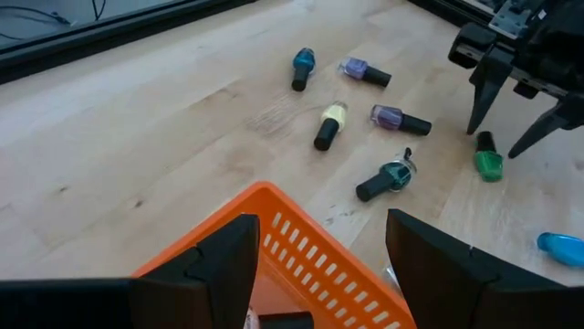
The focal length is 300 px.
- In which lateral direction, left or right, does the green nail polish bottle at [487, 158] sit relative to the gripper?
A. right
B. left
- A
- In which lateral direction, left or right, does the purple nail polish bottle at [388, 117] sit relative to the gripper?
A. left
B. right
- B
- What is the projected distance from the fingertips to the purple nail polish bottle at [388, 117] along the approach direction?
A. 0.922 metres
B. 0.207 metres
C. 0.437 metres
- B
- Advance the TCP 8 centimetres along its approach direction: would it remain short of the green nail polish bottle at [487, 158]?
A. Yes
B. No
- A
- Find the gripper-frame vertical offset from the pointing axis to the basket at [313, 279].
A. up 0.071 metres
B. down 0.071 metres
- B
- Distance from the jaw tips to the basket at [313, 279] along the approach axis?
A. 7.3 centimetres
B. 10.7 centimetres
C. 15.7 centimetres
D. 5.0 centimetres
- D
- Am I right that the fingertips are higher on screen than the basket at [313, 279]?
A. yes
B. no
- A
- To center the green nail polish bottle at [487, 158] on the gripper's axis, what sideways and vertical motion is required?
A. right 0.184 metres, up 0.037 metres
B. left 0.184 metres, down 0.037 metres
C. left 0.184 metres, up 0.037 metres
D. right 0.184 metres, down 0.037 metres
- D
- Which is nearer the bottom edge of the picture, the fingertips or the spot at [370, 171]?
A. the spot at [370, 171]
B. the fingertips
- B
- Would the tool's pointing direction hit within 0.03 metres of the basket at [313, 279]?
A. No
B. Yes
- A
